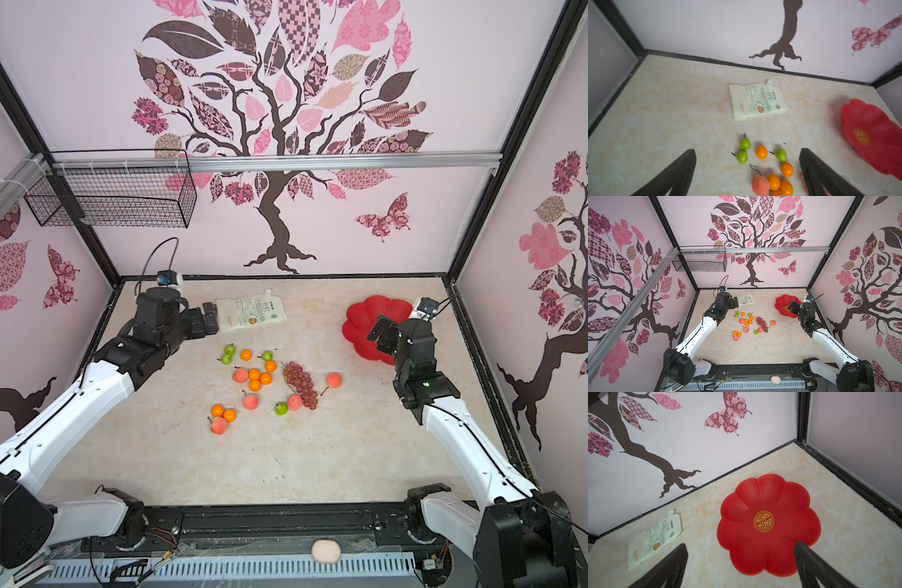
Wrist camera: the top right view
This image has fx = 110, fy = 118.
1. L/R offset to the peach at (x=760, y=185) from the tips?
I'd say 3.5 cm right.
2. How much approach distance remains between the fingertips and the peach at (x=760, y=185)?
Roughly 7.8 cm ahead of the tips.
